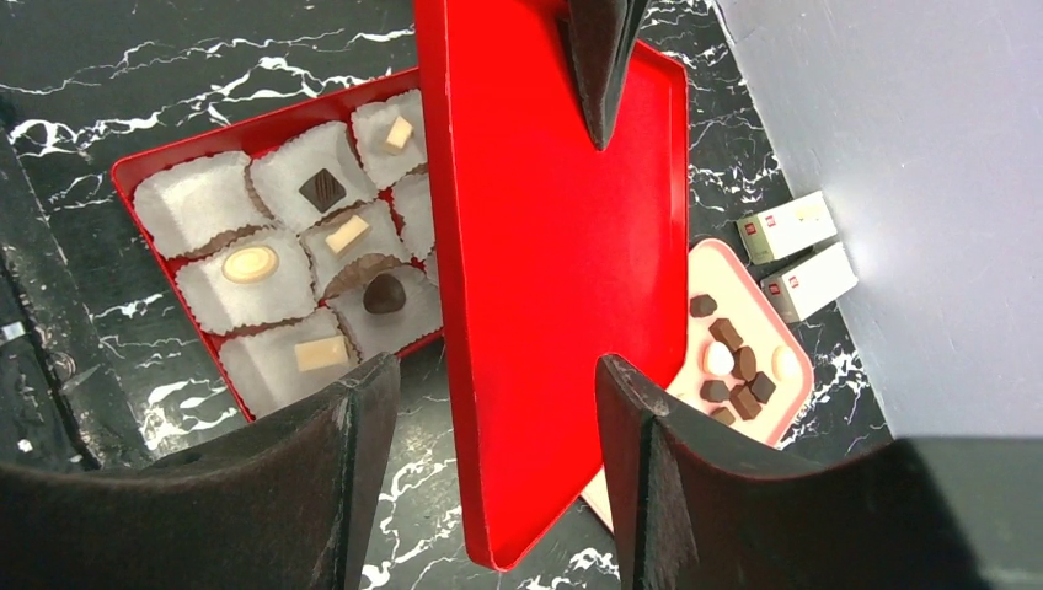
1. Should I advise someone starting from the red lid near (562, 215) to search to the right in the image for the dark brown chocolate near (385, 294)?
no
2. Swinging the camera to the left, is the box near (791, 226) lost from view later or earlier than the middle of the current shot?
earlier
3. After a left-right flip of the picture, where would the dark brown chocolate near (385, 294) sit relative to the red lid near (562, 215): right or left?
right
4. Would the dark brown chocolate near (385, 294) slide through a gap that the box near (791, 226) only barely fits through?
yes
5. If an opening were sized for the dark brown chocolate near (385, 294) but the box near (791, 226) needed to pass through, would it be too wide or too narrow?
too narrow
